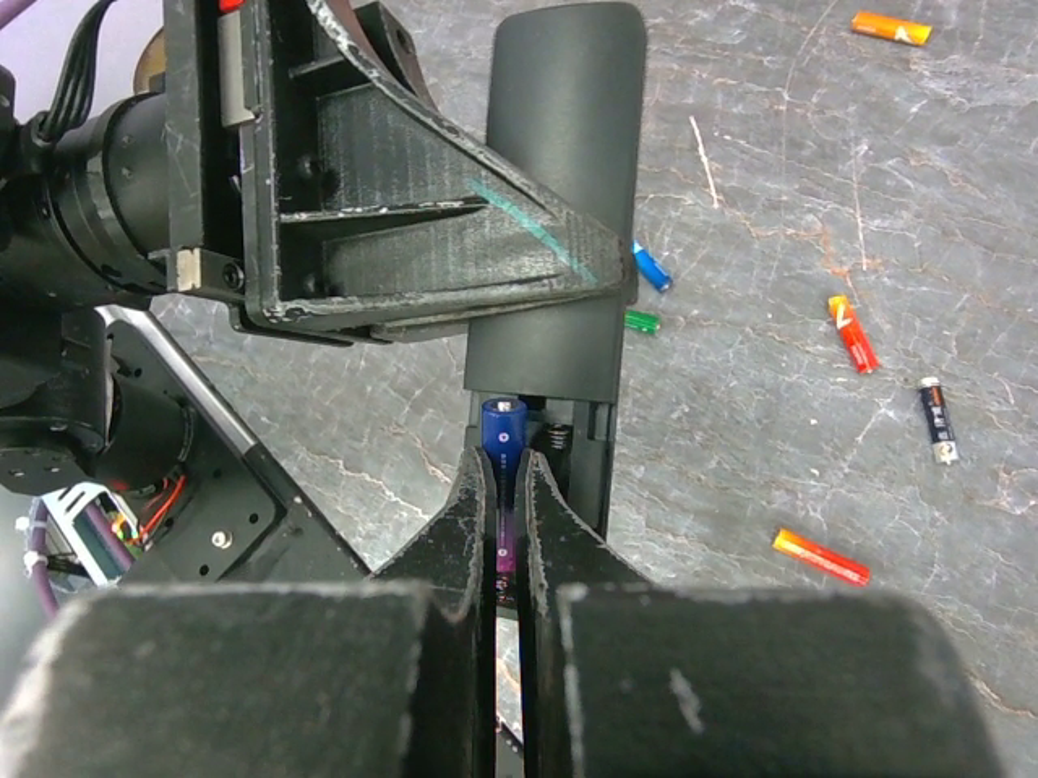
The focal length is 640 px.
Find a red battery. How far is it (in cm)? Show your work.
Pixel: (863, 357)
Edges: (834, 297), (870, 370)
Span in the image = sqrt((870 - 834)^2 + (370 - 297)^2) = 81 px
Physical span ≈ 4.2 cm
Distance = focal length * physical span / span in the image = 640 * 4.2 / 81 = 33.2 cm
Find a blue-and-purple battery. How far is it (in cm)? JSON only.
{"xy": [503, 412], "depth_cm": 14.0}
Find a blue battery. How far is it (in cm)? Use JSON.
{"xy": [657, 276], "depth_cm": 35.9}
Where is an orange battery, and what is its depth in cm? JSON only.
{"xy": [790, 543], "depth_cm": 30.1}
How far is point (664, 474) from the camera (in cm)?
33.3
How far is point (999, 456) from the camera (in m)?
0.302
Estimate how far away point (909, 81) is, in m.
0.374
